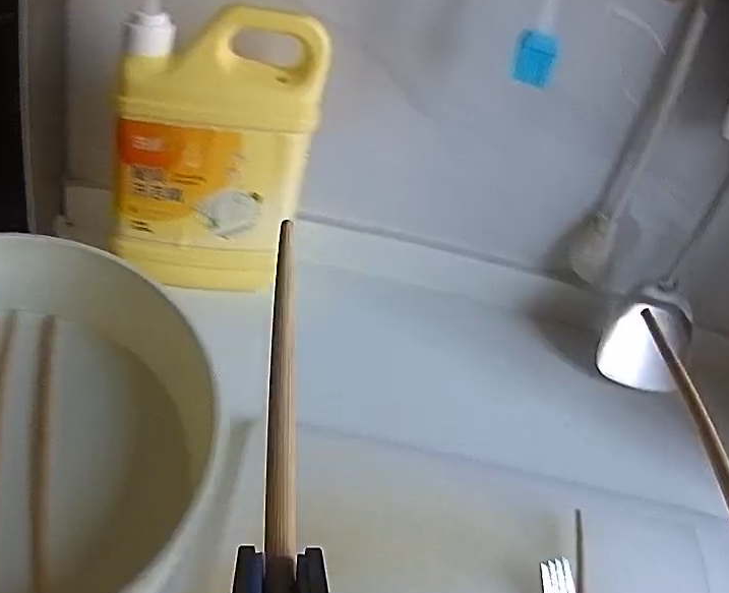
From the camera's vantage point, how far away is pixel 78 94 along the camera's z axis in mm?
455

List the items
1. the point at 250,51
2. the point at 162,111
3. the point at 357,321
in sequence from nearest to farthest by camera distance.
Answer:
the point at 162,111, the point at 250,51, the point at 357,321

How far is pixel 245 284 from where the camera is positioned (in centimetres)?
47.8

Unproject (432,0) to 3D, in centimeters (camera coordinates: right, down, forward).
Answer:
(5.6, -22.2, 42.8)

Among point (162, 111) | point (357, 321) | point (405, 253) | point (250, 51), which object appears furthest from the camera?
point (405, 253)

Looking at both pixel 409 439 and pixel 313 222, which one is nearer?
pixel 409 439

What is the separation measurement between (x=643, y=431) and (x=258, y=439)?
327 millimetres

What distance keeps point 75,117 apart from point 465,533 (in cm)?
43.4

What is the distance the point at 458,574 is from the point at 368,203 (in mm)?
314

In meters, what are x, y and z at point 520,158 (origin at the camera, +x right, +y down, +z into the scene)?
(0.131, -0.118, 0.504)

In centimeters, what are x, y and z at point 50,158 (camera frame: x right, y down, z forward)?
(-24.4, -12.0, 44.6)

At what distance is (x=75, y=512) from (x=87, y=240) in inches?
11.39

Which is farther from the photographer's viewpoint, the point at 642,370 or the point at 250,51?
the point at 642,370

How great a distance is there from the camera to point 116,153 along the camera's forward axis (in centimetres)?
39.9

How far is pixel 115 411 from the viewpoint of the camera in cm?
33.3

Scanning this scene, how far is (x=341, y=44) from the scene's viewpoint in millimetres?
447

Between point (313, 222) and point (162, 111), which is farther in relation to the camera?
point (313, 222)

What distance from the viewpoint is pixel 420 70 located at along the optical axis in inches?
18.17

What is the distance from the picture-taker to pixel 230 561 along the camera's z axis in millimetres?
294

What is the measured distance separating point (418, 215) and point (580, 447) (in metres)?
0.232

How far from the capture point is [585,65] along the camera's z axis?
455mm

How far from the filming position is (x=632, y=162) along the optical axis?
493mm

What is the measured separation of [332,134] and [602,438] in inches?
12.58
